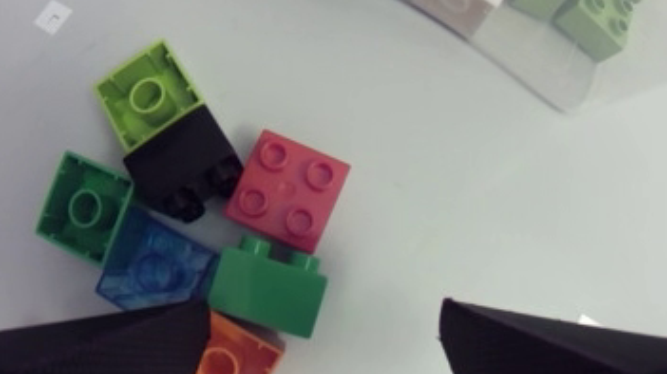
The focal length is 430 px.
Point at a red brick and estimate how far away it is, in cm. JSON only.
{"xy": [291, 188], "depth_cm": 13.6}
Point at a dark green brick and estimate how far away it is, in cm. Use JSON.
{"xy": [268, 289], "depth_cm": 12.0}
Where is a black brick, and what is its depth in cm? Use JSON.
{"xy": [181, 164], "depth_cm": 12.3}
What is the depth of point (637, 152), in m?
0.171
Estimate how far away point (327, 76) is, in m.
0.164
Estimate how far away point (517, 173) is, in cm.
16.4
